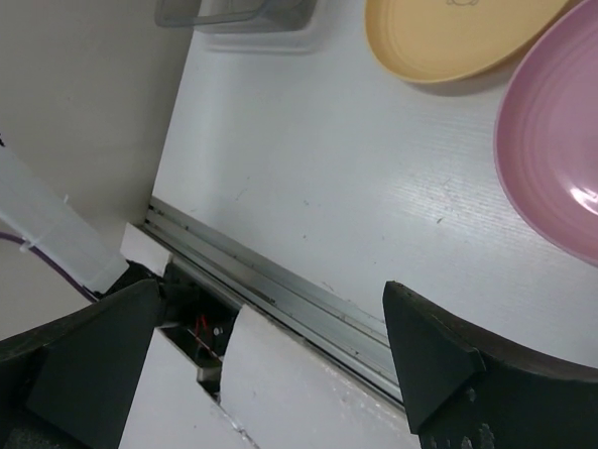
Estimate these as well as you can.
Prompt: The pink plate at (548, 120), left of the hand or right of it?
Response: Right.

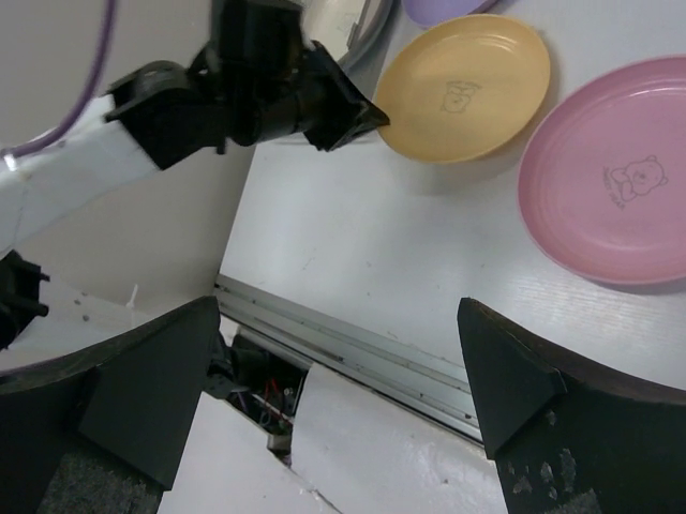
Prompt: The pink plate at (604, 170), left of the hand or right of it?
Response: Right.

